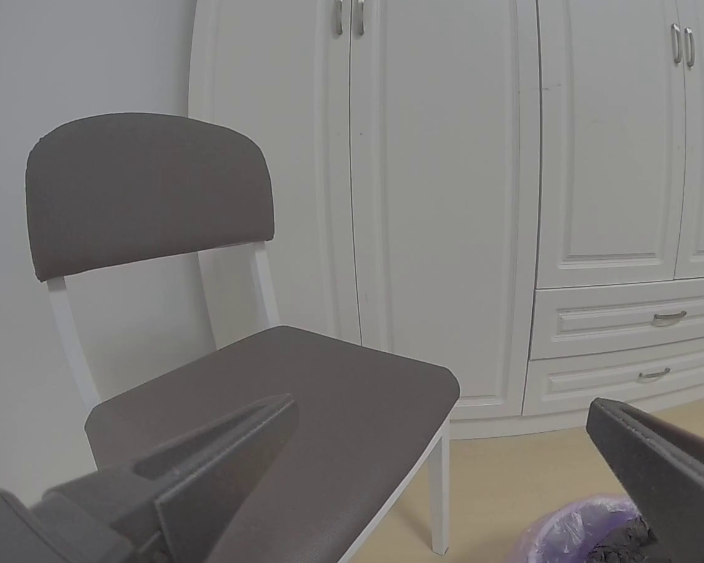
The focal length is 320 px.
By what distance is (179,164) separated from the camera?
450 mm

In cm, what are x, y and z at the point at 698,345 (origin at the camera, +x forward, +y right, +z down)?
(57.0, 95.6, 22.2)

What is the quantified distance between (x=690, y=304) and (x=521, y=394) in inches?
20.89

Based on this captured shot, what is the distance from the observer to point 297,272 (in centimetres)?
74.4

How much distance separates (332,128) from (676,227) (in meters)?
0.849

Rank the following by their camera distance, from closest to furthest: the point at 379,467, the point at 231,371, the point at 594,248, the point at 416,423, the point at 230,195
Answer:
the point at 379,467, the point at 416,423, the point at 231,371, the point at 230,195, the point at 594,248

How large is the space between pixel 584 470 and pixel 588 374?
25.1cm

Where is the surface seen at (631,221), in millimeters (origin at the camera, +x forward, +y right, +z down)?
(536, 623, -126)

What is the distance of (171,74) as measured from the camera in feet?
2.719

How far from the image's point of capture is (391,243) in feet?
2.214

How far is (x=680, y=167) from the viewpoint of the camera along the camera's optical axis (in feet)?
1.520

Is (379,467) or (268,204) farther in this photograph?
(268,204)

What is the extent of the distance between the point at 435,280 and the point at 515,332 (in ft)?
0.748

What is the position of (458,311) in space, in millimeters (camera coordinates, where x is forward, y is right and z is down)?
(690, 234, 70)

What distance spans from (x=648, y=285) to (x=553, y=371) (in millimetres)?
325

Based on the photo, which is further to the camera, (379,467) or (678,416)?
(678,416)

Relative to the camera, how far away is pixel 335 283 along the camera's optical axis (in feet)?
2.398

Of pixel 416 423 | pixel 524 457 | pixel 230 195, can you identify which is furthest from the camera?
pixel 524 457

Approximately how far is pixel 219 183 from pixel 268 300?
8.96 inches

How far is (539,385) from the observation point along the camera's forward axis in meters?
0.706

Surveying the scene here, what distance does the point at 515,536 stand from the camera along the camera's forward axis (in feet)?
1.683

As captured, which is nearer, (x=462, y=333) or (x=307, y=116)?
(x=307, y=116)

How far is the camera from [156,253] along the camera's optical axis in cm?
44.3
